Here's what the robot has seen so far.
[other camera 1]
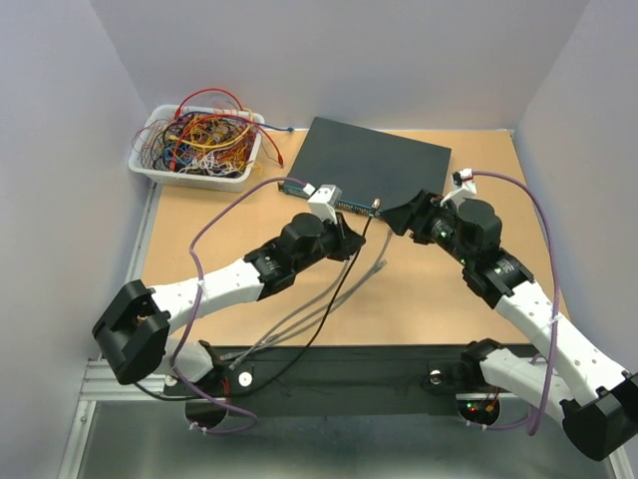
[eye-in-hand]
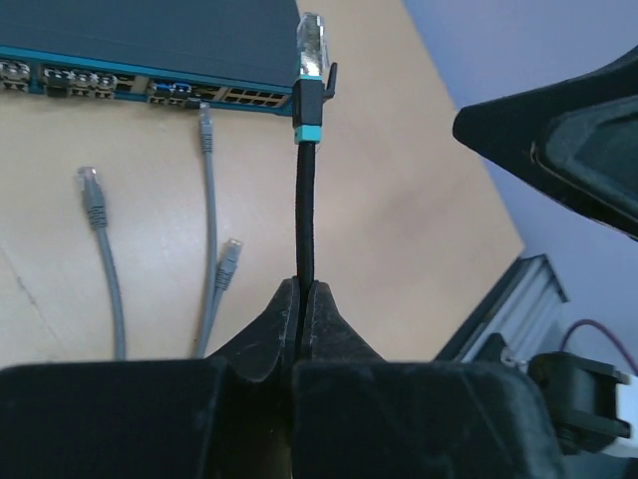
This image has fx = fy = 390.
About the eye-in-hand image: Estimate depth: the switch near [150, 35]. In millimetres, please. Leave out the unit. 291
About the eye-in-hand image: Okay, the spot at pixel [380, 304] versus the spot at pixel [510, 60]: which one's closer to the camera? spot at pixel [380, 304]
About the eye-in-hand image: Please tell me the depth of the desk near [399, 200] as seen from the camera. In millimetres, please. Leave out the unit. 483
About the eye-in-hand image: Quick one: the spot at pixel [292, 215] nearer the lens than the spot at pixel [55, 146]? No.
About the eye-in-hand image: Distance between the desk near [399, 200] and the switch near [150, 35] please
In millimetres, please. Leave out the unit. 313
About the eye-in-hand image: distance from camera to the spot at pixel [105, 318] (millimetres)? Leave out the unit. 268
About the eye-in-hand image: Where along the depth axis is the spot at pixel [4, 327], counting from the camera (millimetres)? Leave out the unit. 235
